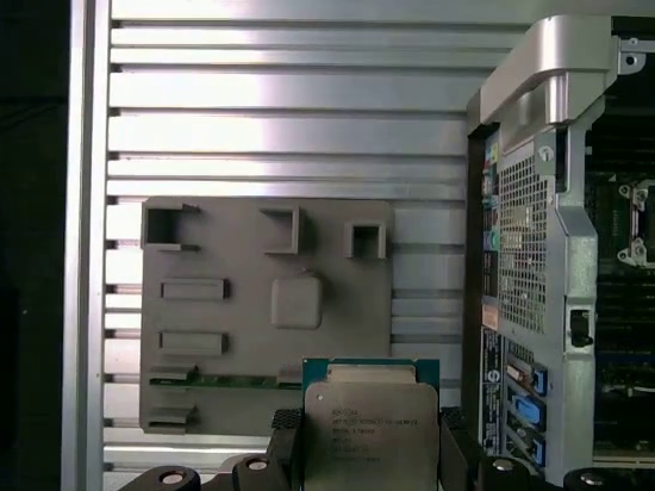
Tell me if the spot at x=357, y=466 is beyond 7.6 cm from the camera. Yes
In terms of distance from the camera, by what margin does the spot at x=448, y=10 exceed the spot at x=519, y=128? No need to be exact. 10 cm
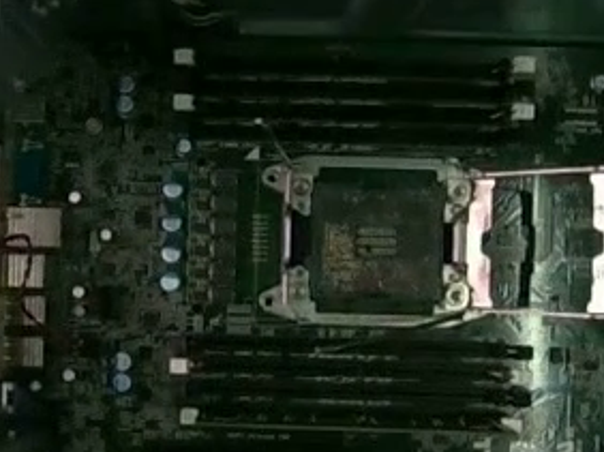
Tell me if the spot at x=566, y=343 is beyond 50 cm from the camera. No
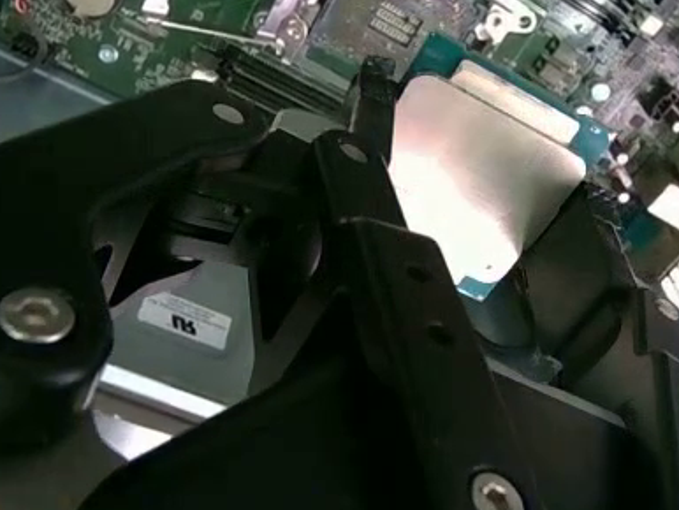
Tell me if the spot at x=445, y=250 is beyond 30 cm from the camera. No
